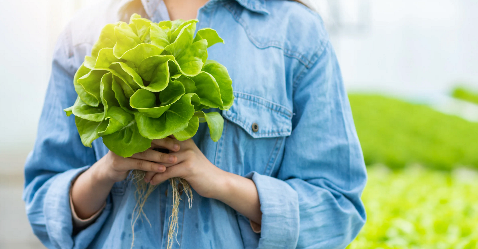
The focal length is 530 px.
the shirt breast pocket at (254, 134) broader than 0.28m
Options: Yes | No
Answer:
No
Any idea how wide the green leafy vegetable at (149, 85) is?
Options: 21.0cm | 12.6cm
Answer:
21.0cm
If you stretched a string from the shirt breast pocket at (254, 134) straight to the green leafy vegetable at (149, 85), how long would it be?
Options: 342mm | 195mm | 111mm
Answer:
195mm
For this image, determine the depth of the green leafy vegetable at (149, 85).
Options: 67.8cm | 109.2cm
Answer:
67.8cm
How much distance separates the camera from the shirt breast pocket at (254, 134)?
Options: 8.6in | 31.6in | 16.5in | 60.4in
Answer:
31.6in
